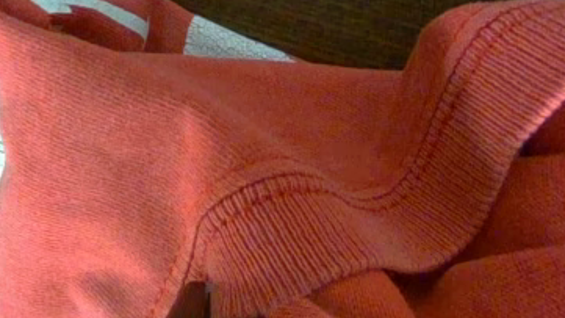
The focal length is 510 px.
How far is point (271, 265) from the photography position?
0.07m

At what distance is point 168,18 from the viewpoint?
0.434ft

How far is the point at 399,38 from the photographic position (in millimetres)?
126

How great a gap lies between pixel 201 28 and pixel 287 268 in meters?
0.08

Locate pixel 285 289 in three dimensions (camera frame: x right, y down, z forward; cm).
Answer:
(0.0, 1.8, 7.4)

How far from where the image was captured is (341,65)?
0.434ft

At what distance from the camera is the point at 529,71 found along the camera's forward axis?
0.274 ft

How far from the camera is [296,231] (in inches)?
3.02

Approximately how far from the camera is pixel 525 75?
0.08 metres

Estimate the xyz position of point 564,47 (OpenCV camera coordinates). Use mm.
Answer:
(42, -17, 82)

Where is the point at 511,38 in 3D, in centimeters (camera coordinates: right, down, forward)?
(3.6, -1.9, 8.5)

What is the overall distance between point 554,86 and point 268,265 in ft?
0.17

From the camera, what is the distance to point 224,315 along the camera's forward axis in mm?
75

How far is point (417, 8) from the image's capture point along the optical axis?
123 millimetres
